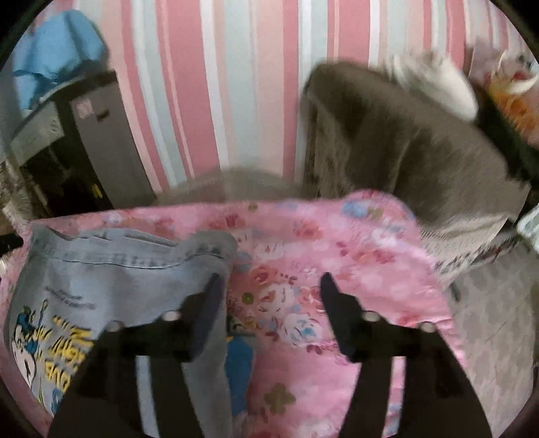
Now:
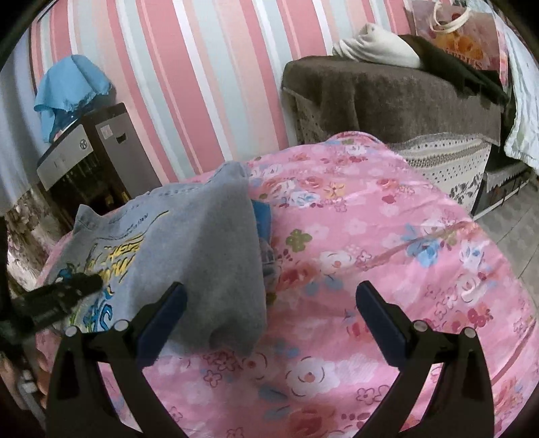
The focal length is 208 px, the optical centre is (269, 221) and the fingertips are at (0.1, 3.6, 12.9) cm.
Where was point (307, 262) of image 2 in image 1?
[283, 429]
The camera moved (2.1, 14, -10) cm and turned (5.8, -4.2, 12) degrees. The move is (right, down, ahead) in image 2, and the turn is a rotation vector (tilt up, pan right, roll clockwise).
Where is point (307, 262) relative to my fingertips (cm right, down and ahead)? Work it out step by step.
Match in image 1: (283, 429)
Lens distortion: too large to triangulate
Depth by eye ~ 18.7 cm
Right of the camera = (x - centre x) * depth / focal length = (307 - 269) * 18.7 / 208 = 3.4 cm
Down from the camera = (y - centre y) * depth / focal length = (262 - 221) * 18.7 / 208 = 3.7 cm
Offset = (right, down, depth) - fingertips = (3.4, 3.7, 18.7) - (0.1, 3.6, 12.9) = (3.3, 0.1, 5.8) cm
Between the fingers? no
